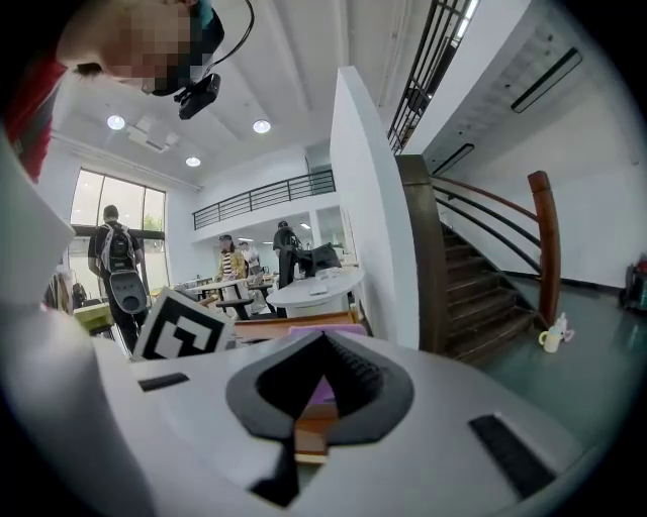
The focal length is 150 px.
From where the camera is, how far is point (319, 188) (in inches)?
159.76

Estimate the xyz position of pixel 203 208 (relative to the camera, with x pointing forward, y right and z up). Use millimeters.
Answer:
(4360, -4282, 1675)

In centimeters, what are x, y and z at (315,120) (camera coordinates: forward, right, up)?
(375.3, -32.5, 415.5)

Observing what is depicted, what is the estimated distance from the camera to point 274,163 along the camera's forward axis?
4254 mm

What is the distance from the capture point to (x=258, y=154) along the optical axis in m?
4.382

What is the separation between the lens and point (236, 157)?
165.35 inches

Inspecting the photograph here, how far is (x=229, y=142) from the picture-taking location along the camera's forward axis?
3.655 metres

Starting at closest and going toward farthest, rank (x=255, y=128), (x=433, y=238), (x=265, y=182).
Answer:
(x=433, y=238)
(x=255, y=128)
(x=265, y=182)

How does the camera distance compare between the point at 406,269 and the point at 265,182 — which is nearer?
the point at 406,269

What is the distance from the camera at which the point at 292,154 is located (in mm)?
4239

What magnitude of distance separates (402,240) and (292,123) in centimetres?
522.9

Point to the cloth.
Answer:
(320, 392)

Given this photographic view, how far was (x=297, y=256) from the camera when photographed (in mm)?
1044

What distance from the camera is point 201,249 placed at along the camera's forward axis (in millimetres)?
4583

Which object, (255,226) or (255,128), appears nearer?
(255,128)

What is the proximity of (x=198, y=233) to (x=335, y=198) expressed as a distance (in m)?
4.727

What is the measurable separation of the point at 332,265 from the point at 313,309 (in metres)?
0.607

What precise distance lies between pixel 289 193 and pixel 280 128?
2.163 m
